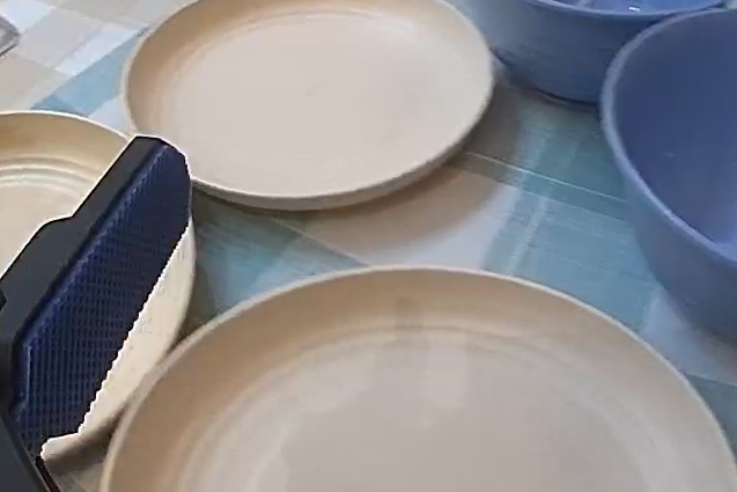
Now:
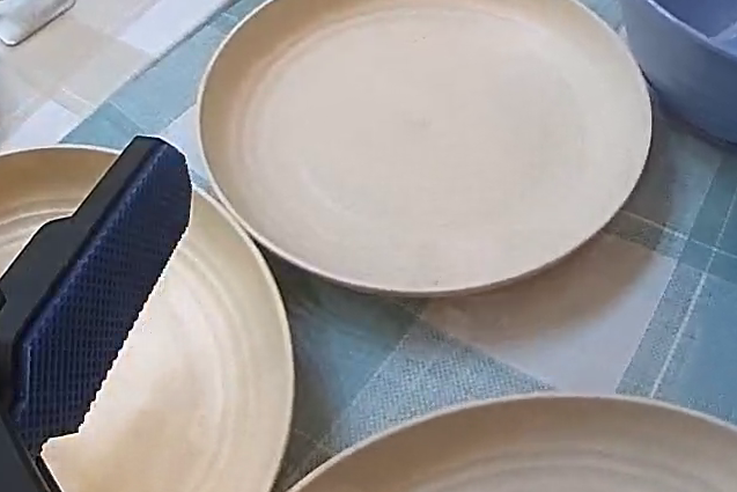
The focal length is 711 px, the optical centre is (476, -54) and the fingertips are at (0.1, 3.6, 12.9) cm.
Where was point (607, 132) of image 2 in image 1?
[460, 94]
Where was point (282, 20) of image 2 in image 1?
[192, 24]
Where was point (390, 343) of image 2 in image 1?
[276, 252]
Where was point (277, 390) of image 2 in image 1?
[177, 298]
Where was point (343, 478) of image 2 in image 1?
[233, 338]
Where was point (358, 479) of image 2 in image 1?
[246, 341]
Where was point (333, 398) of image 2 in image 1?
[226, 296]
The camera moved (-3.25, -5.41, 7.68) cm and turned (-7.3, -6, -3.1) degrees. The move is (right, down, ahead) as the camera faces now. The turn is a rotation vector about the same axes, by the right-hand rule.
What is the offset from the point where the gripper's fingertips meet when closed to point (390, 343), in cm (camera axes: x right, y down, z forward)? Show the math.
Match in image 1: (276, 252)
Lens distortion: too large to triangulate
Depth by eye ≈ 23.7 cm
Right of the camera ≈ -3.3 cm
Down from the camera ≈ 15.0 cm
From the fingertips = (right, down, depth) − fingertips = (-3.3, 15.0, 23.7) − (0.1, 3.6, 12.9) = (-3.4, 11.4, 10.8) cm
Between the fingers? no
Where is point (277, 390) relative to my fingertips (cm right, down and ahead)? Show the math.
Match in image 1: (177, 298)
Lens distortion: too large to triangulate
Depth by eye ≈ 19.0 cm
Right of the camera ≈ -6.5 cm
Down from the camera ≈ 14.3 cm
From the fingertips = (right, down, depth) − fingertips = (-6.5, 14.3, 19.0) − (0.1, 3.6, 12.9) = (-6.6, 10.7, 6.1) cm
Between the fingers? no
